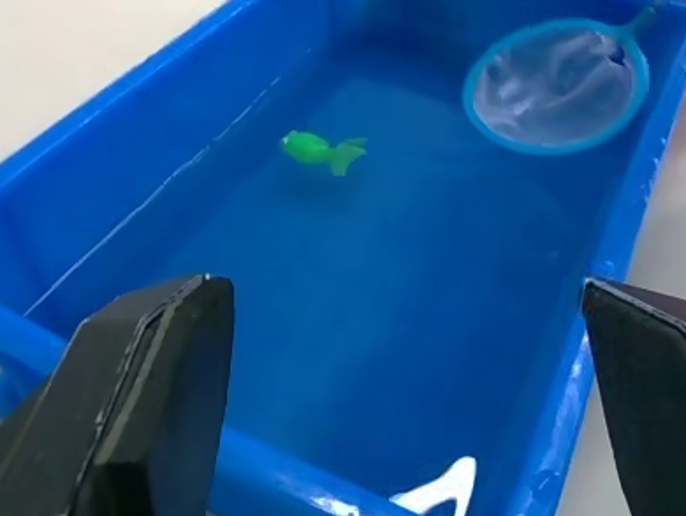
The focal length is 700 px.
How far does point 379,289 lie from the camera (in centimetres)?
26.1

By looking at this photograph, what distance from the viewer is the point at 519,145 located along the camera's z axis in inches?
11.29

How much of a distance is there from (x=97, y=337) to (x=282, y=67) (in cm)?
27.7

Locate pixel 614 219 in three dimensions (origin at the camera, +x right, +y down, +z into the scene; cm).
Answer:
(8.5, -1.2, 21.2)

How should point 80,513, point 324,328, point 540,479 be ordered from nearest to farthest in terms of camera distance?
point 80,513 < point 540,479 < point 324,328

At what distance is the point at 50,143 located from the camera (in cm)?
22.5

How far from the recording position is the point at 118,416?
0.062 meters

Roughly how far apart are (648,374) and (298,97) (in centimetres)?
28.6

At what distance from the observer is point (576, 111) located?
287 mm

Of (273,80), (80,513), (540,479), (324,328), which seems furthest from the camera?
(273,80)

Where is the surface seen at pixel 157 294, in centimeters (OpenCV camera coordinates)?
(-2.1, 0.4, 8.1)

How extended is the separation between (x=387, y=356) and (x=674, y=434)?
0.172 meters

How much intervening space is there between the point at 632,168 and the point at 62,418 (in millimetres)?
210

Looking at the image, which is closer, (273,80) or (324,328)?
(324,328)

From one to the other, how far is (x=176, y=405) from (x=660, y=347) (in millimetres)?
50

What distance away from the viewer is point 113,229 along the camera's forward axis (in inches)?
10.34

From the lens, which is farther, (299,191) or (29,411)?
(299,191)

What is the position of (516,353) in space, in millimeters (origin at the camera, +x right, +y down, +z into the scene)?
(60, 33, 239)

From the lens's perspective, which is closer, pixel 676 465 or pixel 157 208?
pixel 676 465

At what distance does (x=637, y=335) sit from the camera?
0.255ft

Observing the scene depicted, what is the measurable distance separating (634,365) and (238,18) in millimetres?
247

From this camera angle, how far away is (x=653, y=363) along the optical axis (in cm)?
7.3

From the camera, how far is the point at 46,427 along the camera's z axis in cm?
6.1
